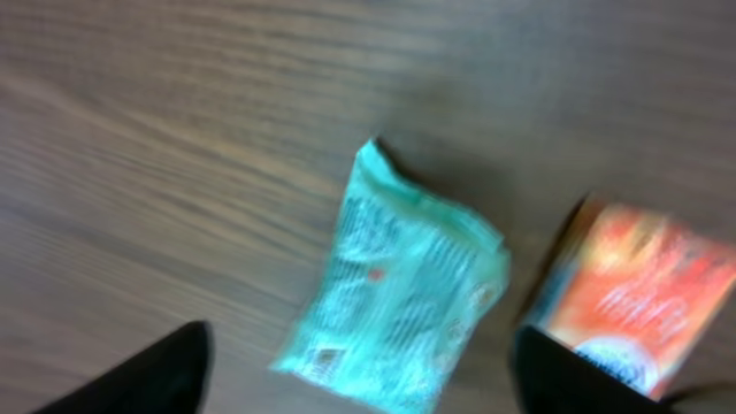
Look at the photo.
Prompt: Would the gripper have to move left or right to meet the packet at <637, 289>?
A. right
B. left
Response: A. right

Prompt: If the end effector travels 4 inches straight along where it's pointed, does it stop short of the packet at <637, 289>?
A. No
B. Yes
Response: A. No

